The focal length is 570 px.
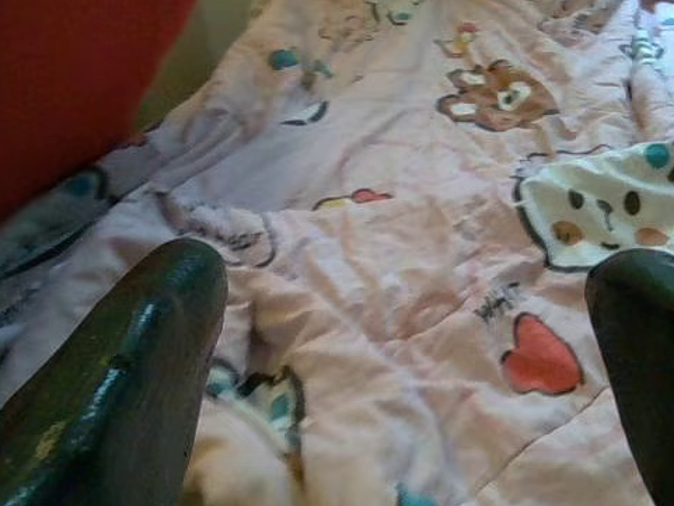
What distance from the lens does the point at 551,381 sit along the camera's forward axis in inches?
17.73

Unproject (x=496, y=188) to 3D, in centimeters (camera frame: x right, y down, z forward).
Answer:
(16.6, -6.6, 58.1)

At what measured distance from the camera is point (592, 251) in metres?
0.544

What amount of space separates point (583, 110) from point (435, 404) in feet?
1.810

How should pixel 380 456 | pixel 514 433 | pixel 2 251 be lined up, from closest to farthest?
1. pixel 380 456
2. pixel 514 433
3. pixel 2 251

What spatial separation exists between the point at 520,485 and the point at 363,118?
53.1 centimetres

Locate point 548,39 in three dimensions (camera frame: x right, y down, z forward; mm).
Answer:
(376, -378, 980)

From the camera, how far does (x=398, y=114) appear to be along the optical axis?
80.4 centimetres

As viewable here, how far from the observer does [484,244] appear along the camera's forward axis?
0.541m

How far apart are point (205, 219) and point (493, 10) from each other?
874 mm

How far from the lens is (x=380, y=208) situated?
1.943 ft

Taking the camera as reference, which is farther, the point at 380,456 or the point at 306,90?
the point at 306,90

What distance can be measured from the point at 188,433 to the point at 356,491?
0.255 meters

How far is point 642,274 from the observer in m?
0.086

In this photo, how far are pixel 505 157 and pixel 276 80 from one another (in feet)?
1.145

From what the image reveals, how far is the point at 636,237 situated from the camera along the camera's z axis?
21.90 inches

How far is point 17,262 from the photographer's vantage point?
613 mm

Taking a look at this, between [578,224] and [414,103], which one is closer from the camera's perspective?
[578,224]

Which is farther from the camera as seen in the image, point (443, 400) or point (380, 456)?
point (443, 400)

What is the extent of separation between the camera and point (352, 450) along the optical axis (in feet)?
1.133

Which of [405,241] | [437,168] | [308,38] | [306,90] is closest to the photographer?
[405,241]

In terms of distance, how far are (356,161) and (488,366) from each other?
1.103 ft

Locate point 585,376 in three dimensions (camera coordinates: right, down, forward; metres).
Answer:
(0.202, 0.101, 0.452)
